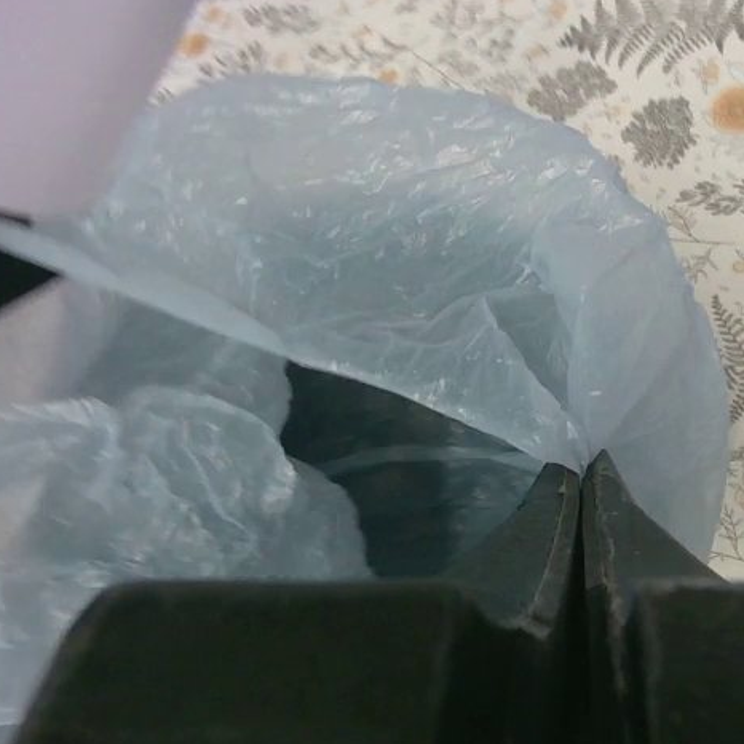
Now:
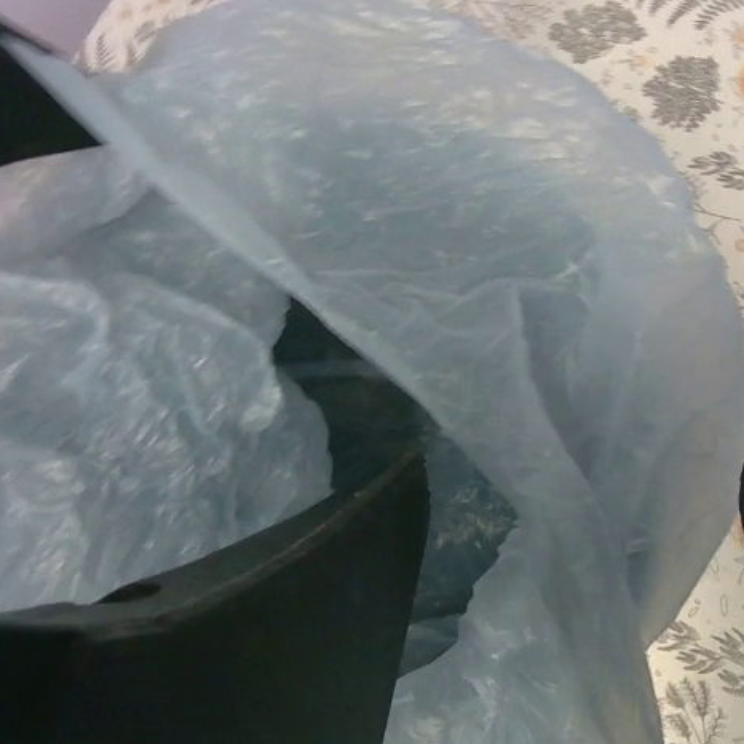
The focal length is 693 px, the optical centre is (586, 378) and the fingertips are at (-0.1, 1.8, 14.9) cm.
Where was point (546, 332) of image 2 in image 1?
[528, 331]
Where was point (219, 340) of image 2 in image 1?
[227, 429]
